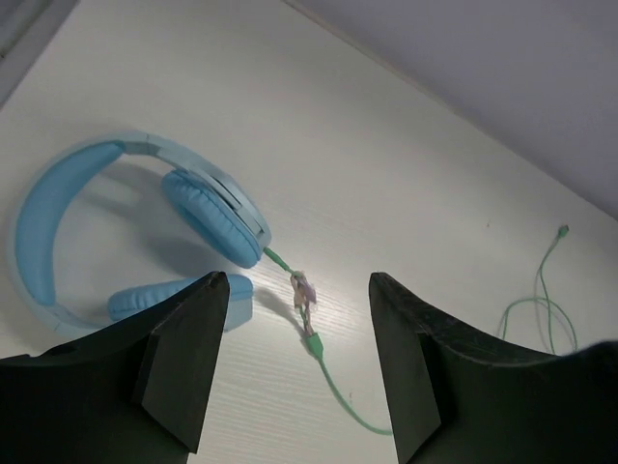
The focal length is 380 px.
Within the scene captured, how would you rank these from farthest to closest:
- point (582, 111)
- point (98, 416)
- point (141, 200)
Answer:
point (582, 111) → point (141, 200) → point (98, 416)

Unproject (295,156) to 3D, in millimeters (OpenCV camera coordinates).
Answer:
(-20, -104, 485)

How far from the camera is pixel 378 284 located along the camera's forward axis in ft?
0.45

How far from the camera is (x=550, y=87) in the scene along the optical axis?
2.013 ft

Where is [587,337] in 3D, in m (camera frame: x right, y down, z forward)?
(0.492, 0.179, 0.667)

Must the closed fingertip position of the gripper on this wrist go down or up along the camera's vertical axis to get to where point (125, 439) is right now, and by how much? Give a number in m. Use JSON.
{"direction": "down", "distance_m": 0.023}

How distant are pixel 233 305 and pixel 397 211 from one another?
311mm

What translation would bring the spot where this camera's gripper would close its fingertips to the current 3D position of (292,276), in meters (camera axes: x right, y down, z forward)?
(-0.016, 0.027, 0.268)

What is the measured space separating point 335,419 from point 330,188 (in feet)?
0.91

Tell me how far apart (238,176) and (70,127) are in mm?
172

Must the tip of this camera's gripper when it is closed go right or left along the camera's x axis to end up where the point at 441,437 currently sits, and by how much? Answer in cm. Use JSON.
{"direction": "right", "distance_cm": 3.2}

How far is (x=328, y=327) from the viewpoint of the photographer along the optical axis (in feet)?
1.44

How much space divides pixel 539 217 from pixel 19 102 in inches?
31.18

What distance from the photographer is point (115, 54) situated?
411 millimetres

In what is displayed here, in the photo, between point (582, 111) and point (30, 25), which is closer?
point (30, 25)

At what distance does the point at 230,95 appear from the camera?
1.525 feet

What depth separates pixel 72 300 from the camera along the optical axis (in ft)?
1.08

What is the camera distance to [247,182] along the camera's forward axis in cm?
44.2

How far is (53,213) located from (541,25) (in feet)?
2.12

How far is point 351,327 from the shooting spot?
45.2 centimetres

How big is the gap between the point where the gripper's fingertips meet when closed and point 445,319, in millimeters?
68

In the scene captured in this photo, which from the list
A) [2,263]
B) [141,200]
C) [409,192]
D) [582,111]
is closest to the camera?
[2,263]

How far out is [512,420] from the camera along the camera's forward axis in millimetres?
53

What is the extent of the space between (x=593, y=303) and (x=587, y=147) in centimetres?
29.4

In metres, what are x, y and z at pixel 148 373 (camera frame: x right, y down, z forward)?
(-0.035, 0.029, 0.081)

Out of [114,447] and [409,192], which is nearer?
[114,447]

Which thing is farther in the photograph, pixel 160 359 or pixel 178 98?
pixel 178 98
